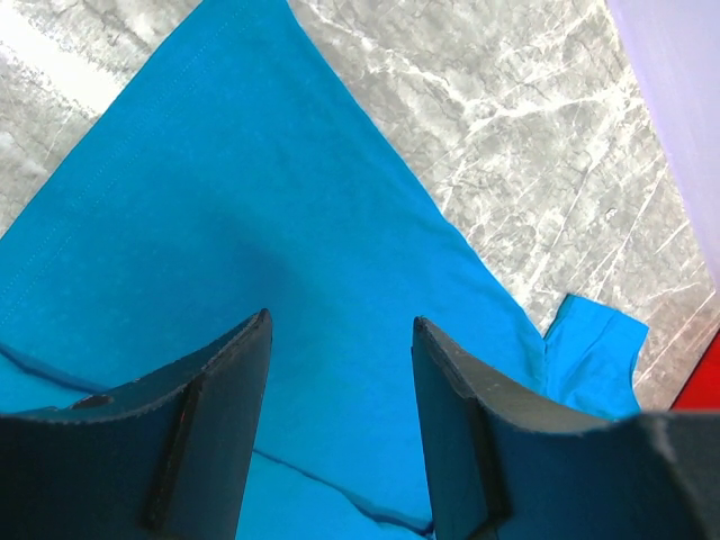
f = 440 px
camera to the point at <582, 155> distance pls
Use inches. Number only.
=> 14.5
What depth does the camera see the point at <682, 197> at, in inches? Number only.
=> 18.5
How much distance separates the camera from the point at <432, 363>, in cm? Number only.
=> 11.2
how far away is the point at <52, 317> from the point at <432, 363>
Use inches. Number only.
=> 7.5
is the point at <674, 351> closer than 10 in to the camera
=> no
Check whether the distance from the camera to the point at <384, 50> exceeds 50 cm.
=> no
